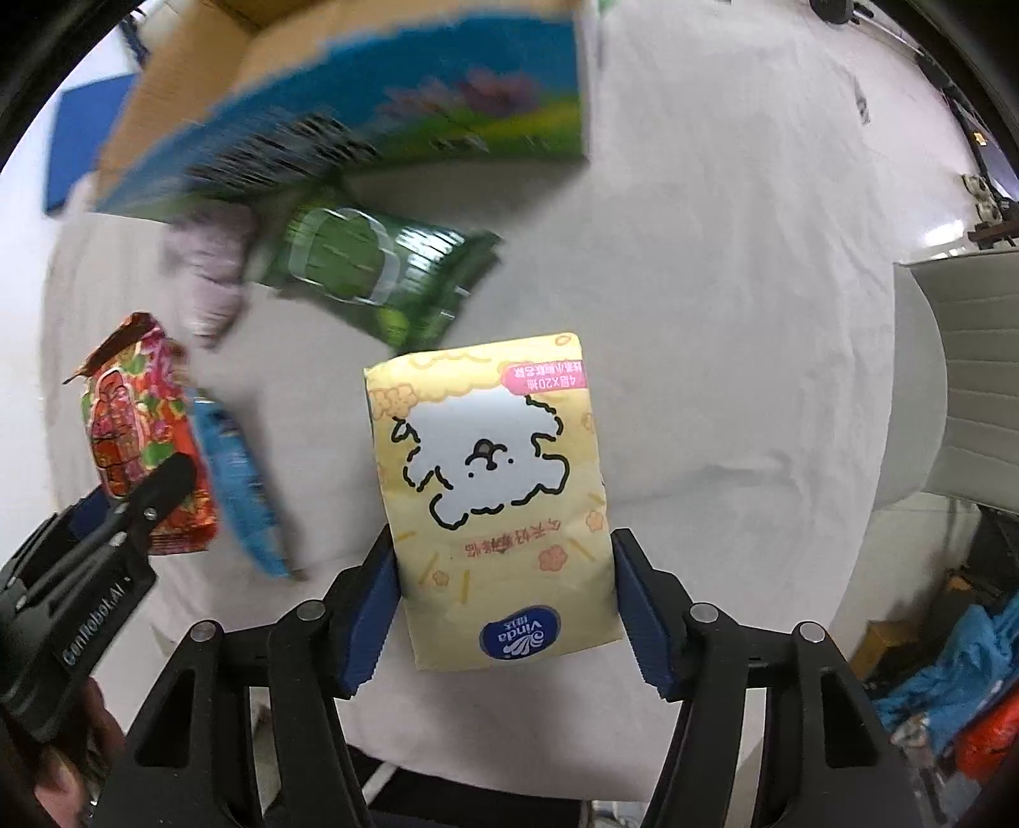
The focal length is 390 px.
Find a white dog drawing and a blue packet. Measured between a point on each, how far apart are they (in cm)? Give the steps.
White dog drawing: pixel (476, 441), depth ≈ 10.6 cm
Blue packet: pixel (235, 478), depth ≈ 20.9 cm
Offset across the image ≈ 17.0 cm
Depth offset = 20.9 - 10.6 = 10.3 cm
Distance = sqrt(offset across the image^2 + depth offset^2) = sqrt(17.0^2 + 10.3^2) = 19.9 cm
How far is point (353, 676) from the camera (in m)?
0.063
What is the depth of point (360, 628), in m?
0.072
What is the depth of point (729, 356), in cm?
16.4
